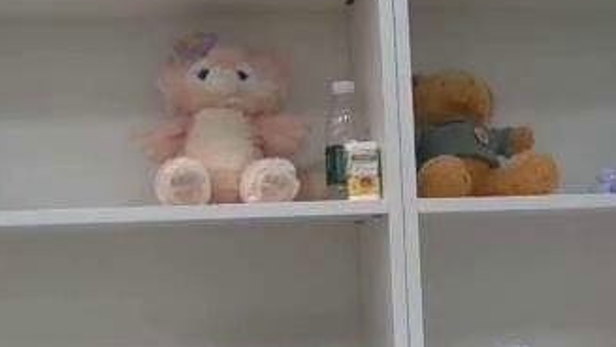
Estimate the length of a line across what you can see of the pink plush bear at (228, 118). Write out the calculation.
Actual size: about 18.8 cm
Endpoints: (170, 118), (300, 118)
Size in pixels = 300 - 170 = 130 px
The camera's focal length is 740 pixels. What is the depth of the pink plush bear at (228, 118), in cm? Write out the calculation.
Distance = focal length * actual size / size in pixels = 740 * 18.8 / 130 = 107.0 cm
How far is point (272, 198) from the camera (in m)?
0.964
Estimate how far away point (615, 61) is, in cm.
123.8
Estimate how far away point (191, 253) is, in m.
1.158
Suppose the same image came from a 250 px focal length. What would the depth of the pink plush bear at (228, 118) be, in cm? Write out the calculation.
Distance = focal length * actual size / size in pixels = 250 * 18.8 / 130 = 36.2 cm
